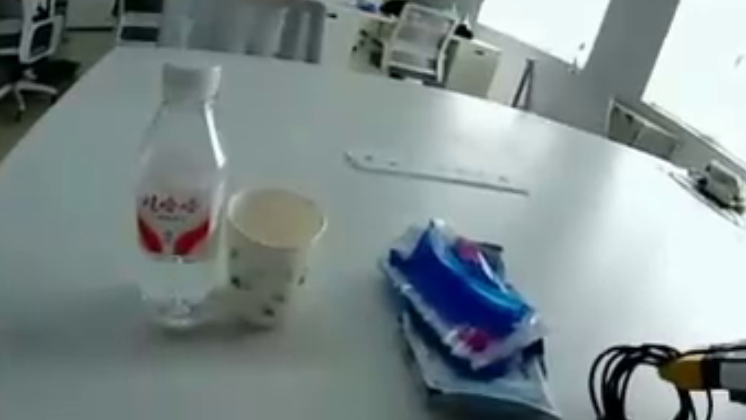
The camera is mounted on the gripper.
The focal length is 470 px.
Measured across, the white paper cup at (276, 227) comes to 0.053m.
Along its longest axis, the white paper cup at (276, 227) measures 0.095m.
